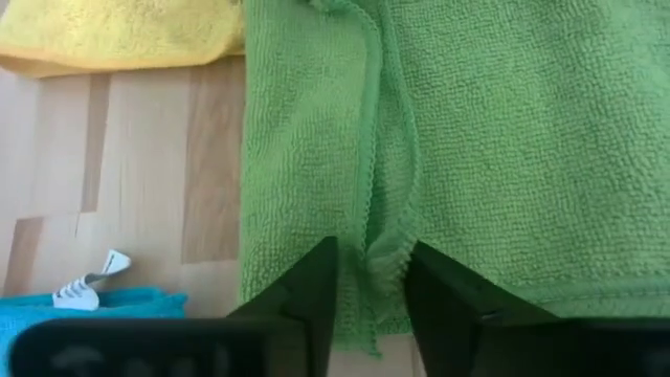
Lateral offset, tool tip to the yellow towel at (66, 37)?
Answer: Approximately 5.7 in left.
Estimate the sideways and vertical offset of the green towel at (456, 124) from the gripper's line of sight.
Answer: Move 1.3 in right and 1.4 in up to align with the green towel at (456, 124).
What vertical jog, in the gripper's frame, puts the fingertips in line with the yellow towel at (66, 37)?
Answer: Around 2.7 in up, I think.
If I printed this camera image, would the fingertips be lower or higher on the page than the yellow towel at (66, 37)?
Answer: The fingertips are lower in the camera image.
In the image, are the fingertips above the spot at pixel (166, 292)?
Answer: Yes.
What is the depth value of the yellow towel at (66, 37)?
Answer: It's roughly 6.6 in from the lens.
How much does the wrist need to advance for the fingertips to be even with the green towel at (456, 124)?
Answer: 1.1 in forward.
